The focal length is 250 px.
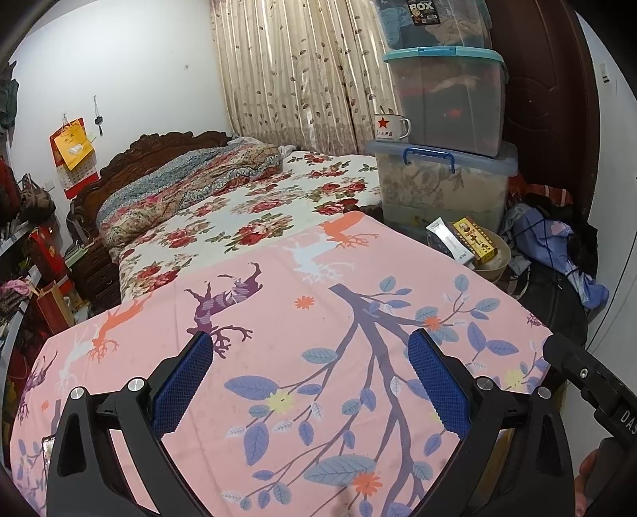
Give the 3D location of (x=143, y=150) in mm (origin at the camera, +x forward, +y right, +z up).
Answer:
(1655, -1541, 1080)

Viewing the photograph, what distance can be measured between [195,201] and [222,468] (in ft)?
4.859

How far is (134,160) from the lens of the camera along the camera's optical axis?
1.627 meters

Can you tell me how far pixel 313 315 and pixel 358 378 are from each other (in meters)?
0.132

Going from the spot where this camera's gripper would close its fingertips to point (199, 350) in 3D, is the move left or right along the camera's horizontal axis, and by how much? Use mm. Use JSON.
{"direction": "left", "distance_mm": 48}

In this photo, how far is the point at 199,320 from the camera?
0.402 meters

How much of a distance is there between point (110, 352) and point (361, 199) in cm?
95.8

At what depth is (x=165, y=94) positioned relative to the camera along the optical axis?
5.232 feet

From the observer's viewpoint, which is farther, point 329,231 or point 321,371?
point 329,231

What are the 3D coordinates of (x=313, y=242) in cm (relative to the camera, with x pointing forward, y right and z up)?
(58.8, 0.3, 6.1)

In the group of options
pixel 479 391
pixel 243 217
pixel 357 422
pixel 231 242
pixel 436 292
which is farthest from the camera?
pixel 243 217

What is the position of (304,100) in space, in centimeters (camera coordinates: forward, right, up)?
(147.5, -5.7, 121.3)

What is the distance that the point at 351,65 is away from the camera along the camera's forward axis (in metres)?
1.079

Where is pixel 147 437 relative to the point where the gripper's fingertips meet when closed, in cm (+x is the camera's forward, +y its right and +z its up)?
(-8.9, -4.4, -1.0)

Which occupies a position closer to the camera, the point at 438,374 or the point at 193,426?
the point at 438,374

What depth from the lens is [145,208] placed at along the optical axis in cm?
122.9

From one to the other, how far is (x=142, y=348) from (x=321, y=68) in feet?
5.693

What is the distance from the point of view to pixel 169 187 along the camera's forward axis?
1503mm

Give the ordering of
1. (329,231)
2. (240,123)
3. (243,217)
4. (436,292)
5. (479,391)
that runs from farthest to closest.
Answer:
(240,123) > (243,217) > (329,231) > (436,292) > (479,391)

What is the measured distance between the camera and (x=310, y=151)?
1.742 m

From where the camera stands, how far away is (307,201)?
100.4cm

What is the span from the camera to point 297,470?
0.188m

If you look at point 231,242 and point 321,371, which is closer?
point 321,371

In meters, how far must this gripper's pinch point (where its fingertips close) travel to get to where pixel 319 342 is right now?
0.212

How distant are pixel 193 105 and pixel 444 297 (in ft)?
8.732

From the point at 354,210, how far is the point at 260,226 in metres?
0.344

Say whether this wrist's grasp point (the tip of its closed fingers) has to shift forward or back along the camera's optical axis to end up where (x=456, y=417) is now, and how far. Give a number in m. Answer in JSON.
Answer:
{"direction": "back", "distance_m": 0.073}
